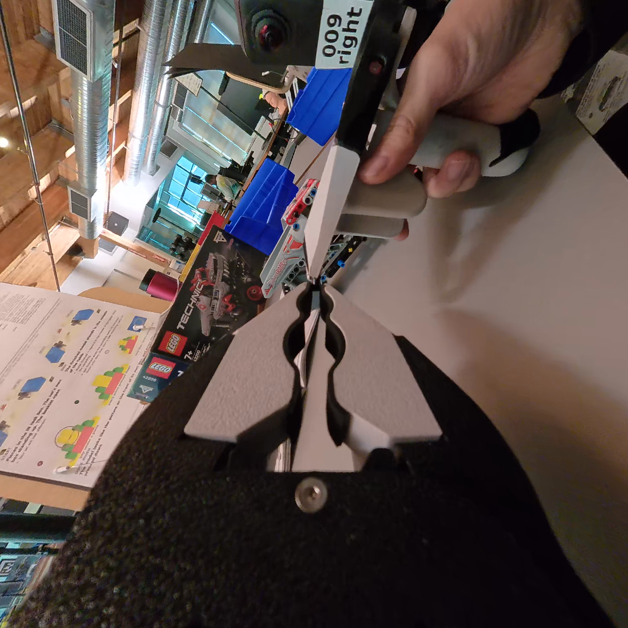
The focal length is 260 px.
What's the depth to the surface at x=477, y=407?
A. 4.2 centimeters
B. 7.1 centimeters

B.

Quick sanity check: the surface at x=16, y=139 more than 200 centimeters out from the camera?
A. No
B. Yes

B.

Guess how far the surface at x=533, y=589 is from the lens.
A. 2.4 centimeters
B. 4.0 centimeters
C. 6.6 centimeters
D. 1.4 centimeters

B.

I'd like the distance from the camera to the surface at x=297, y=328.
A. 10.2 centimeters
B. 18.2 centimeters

A.

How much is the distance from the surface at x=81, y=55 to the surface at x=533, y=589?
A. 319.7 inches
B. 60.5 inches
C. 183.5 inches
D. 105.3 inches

C.

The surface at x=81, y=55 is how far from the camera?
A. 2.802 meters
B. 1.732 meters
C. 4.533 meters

A.

